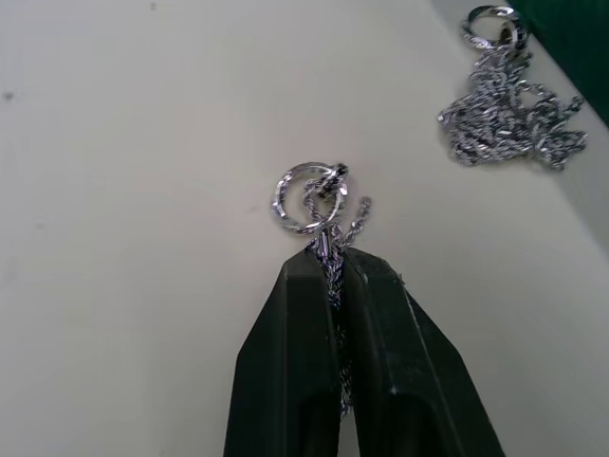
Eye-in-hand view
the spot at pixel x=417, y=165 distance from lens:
12.3 centimeters
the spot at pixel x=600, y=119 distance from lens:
11.8 centimeters
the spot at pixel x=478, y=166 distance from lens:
12.1 centimeters
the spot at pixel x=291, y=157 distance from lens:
12.7 centimeters
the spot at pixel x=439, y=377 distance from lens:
6.2 centimeters
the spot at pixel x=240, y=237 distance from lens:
11.8 centimeters
